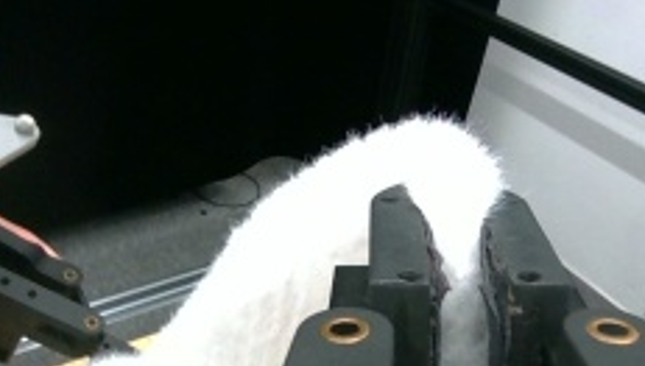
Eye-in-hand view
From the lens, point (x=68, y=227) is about 1.60 metres away.
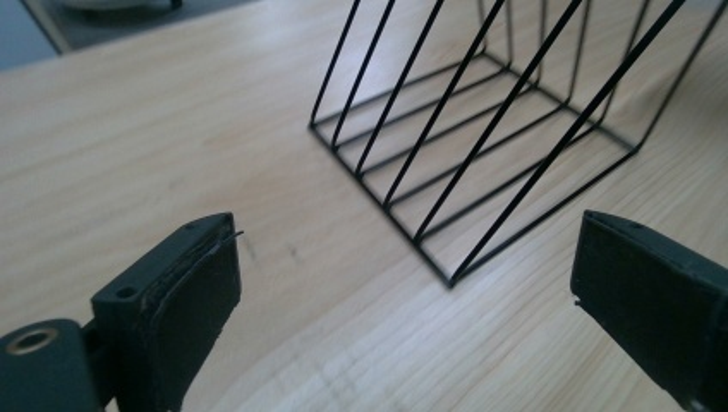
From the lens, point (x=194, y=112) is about 0.29 metres away.
